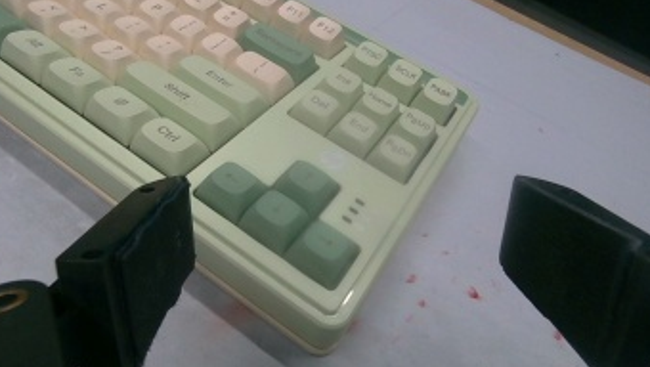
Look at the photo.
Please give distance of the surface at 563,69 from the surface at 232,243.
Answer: 33.7 centimeters
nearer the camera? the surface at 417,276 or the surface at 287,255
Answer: The surface at 287,255
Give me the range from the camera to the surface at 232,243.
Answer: 13.3 centimeters
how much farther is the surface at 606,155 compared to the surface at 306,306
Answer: 15.4 centimeters
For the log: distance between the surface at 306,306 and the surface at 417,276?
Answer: 6.3 centimeters
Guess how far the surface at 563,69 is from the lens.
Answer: 35.2 centimeters
